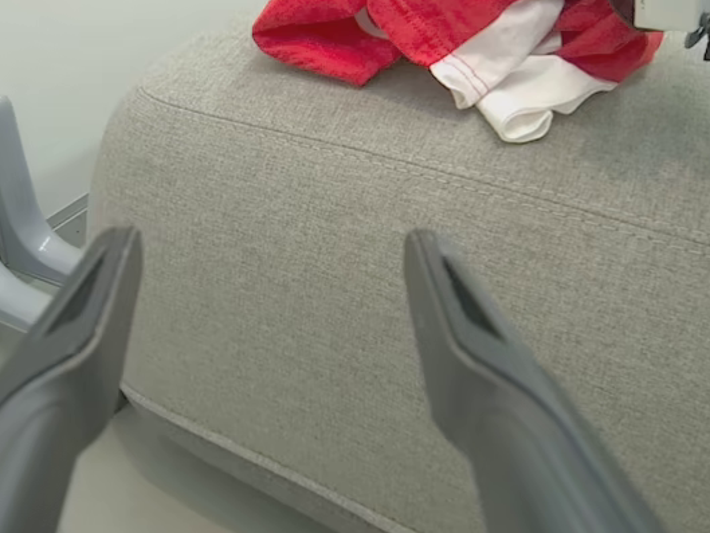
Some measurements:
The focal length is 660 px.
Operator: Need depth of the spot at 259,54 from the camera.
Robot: The camera is separated from the spot at 259,54 by 0.373 m.
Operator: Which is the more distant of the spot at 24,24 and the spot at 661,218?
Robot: In terms of distance to the camera, between the spot at 24,24 and the spot at 661,218 the larger belongs to the spot at 24,24.
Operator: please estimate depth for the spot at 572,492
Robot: Looking through the camera, the spot at 572,492 is about 0.073 m away.
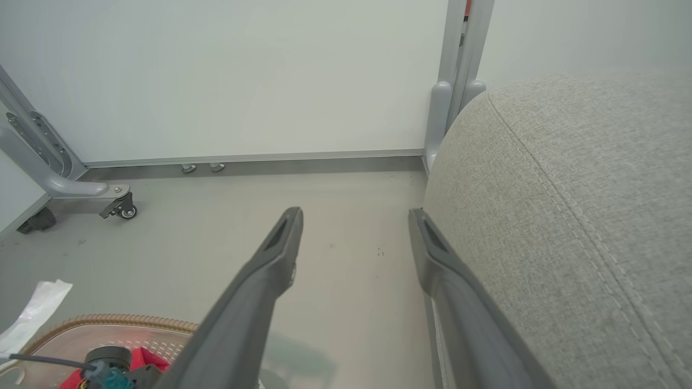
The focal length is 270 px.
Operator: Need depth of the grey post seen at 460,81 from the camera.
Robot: The camera is separated from the grey post seen at 460,81 by 0.510 m.
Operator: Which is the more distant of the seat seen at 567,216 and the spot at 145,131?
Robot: In terms of distance to the camera, between the seat seen at 567,216 and the spot at 145,131 the larger belongs to the spot at 145,131.
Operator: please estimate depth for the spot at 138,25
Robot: Looking through the camera, the spot at 138,25 is about 0.464 m away.
